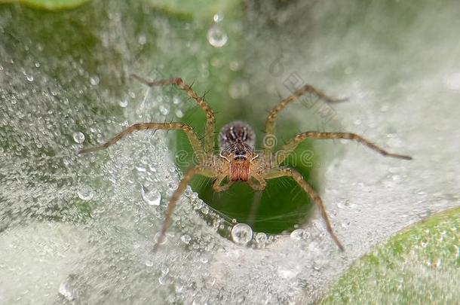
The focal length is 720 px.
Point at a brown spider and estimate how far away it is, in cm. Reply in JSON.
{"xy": [241, 151], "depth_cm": 6.5}
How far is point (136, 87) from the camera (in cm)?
5.8
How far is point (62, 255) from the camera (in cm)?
5.0
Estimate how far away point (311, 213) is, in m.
0.058
